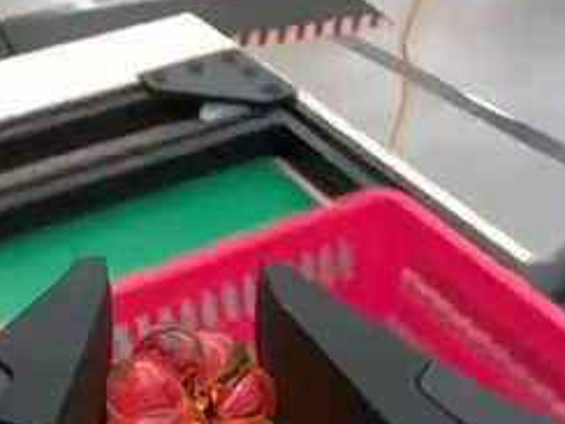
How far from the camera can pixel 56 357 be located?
7.2 centimetres

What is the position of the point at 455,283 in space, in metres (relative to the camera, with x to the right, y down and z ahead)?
(0.048, 0.020, 0.234)

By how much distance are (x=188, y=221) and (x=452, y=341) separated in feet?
0.43

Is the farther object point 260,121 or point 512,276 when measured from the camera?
point 260,121

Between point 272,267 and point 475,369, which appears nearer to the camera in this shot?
point 272,267

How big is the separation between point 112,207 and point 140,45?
0.16m

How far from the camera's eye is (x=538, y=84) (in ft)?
7.34

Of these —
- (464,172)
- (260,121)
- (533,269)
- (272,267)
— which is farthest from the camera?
(464,172)

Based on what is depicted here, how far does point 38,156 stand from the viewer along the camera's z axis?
1.133ft

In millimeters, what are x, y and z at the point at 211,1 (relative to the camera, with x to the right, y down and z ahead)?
(-250, -743, 2618)

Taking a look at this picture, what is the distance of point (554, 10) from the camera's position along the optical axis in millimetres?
2653

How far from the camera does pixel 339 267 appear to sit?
0.25 meters

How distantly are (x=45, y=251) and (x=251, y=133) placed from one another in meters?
0.11

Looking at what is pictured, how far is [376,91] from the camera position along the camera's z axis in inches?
86.18

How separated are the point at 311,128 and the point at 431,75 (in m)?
1.98

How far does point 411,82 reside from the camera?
88.24 inches

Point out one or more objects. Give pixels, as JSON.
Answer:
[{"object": "translucent orange-brown pumpkin trinket", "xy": [193, 422]}, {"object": "red slatted plastic bin", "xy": [455, 355]}]

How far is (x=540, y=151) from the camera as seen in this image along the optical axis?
193.0 cm
